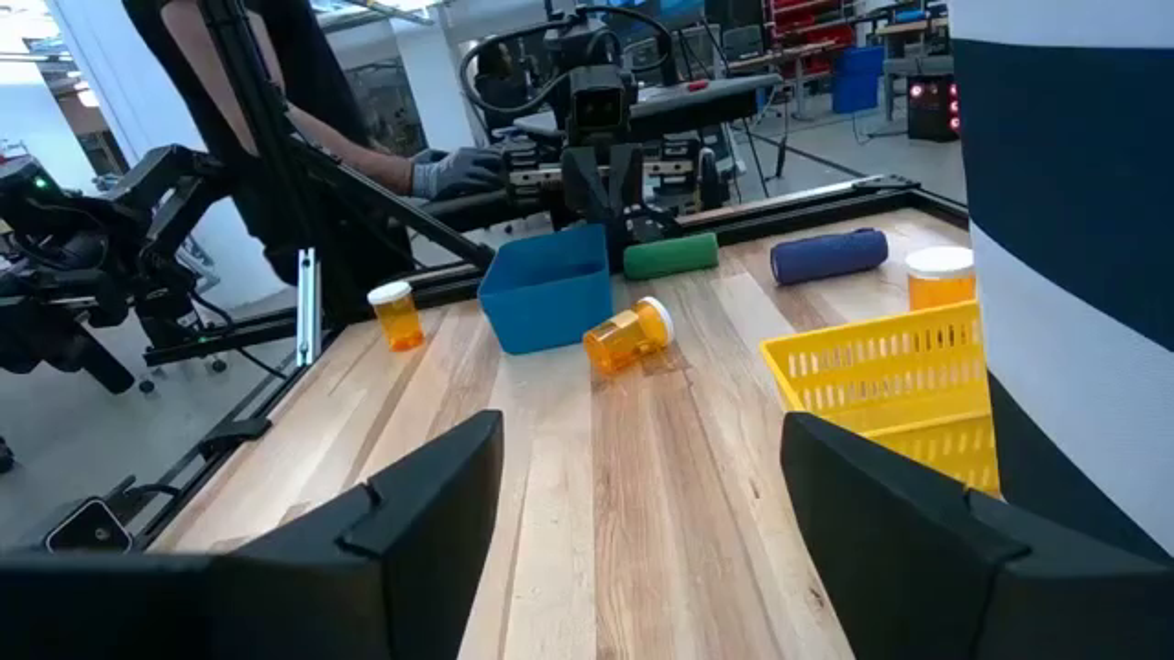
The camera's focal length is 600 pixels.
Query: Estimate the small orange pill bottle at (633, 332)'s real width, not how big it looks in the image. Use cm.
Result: 4 centimeters
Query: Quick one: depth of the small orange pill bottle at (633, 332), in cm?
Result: 51 centimeters
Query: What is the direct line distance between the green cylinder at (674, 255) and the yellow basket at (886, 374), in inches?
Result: 14 inches
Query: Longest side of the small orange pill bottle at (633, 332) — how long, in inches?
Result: 3 inches
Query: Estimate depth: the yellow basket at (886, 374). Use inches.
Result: 15 inches
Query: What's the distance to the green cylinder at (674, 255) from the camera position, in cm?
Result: 69 centimeters
